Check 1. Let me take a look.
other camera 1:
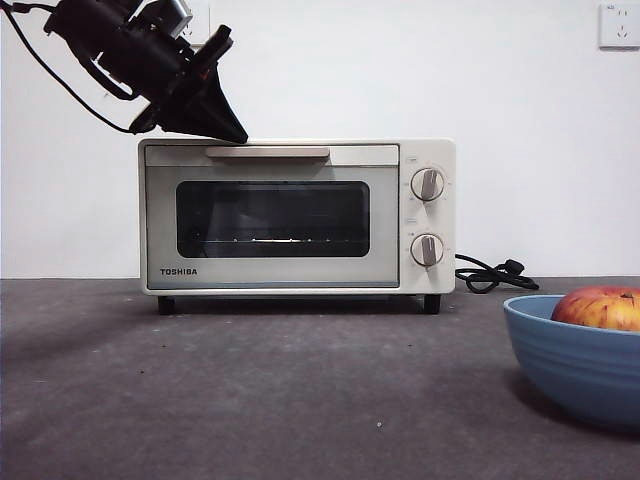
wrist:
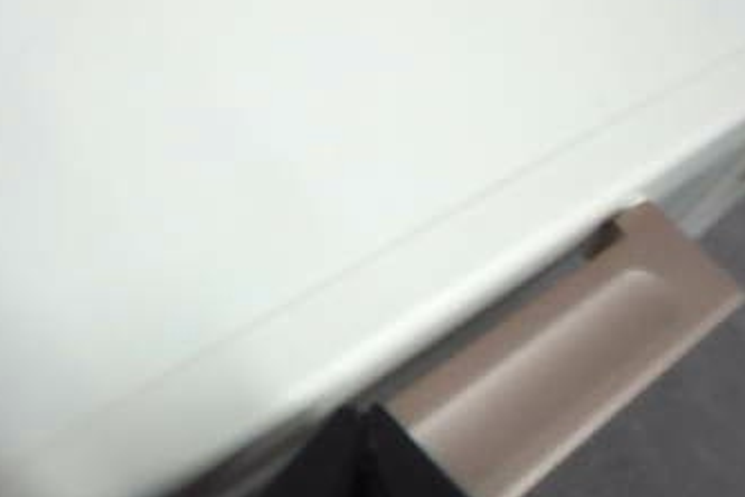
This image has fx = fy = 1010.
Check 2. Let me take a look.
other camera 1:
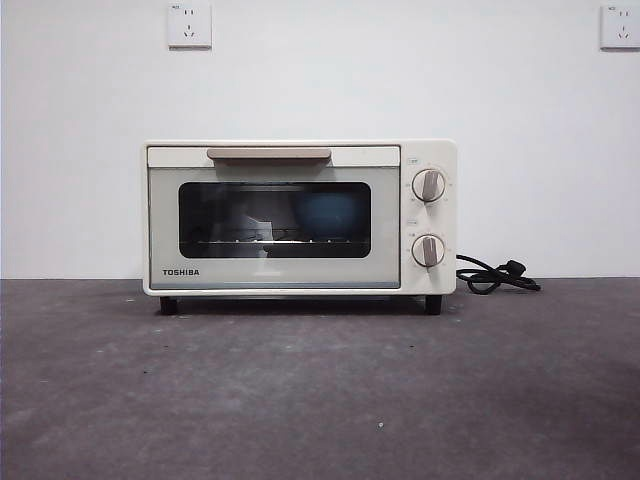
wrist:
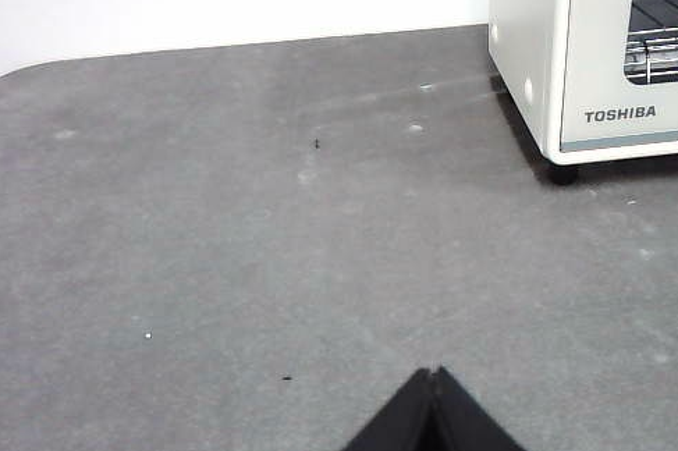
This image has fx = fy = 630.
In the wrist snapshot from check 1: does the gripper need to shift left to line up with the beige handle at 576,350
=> No.
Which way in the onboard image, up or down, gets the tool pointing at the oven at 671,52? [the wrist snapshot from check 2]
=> Up.
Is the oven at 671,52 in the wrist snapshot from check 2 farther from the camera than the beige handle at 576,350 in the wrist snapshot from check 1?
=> Yes.
